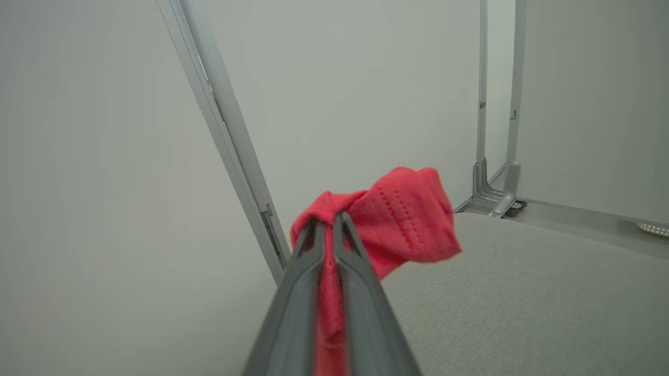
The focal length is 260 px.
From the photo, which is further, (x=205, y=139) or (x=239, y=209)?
(x=239, y=209)

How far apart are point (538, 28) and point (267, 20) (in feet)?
2.395

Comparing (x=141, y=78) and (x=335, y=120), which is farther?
(x=335, y=120)

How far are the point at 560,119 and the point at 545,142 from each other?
0.079 metres

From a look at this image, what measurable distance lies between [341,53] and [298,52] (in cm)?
10.5

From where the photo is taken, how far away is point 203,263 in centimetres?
45.8

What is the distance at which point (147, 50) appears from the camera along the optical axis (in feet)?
1.137

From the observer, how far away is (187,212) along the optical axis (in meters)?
0.424

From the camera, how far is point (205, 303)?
1.557 feet

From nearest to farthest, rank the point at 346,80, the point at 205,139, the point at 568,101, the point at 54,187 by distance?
the point at 54,187, the point at 205,139, the point at 346,80, the point at 568,101

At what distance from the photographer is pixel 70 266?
0.342 metres

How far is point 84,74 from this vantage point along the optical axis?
0.313 m

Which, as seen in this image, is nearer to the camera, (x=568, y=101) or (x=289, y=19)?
(x=289, y=19)

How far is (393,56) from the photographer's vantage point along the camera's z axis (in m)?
0.634

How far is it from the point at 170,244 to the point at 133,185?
0.109 m

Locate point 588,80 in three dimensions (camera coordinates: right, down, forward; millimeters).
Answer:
(671, -319, 644)

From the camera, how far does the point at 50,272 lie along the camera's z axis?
1.074 ft

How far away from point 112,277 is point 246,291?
228 mm

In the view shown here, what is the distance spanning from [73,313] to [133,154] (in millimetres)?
248

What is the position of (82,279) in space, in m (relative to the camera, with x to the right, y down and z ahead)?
(-0.366, 0.115, 0.353)

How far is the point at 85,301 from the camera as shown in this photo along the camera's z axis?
0.359 meters

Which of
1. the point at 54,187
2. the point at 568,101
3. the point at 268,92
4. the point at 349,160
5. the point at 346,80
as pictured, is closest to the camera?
the point at 54,187

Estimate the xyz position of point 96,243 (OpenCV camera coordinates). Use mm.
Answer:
(-344, 63, 356)
